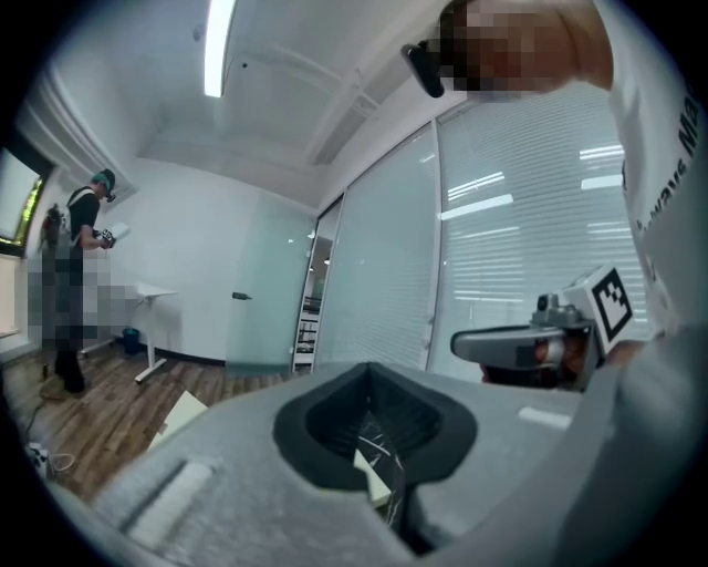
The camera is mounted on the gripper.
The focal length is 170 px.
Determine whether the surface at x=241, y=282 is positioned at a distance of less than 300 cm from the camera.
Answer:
Yes.
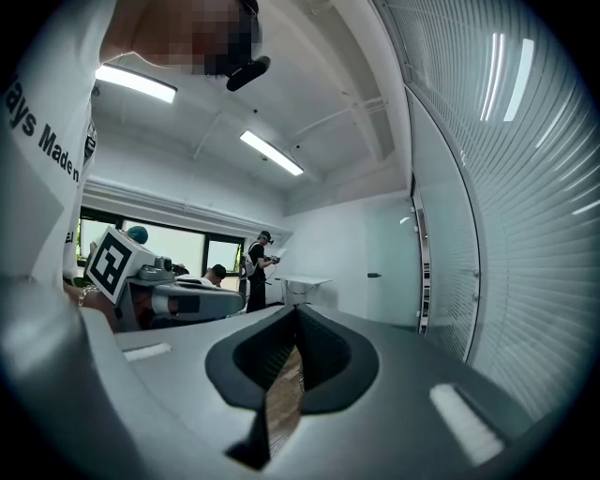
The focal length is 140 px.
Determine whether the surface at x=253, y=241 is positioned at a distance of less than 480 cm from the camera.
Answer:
Yes.
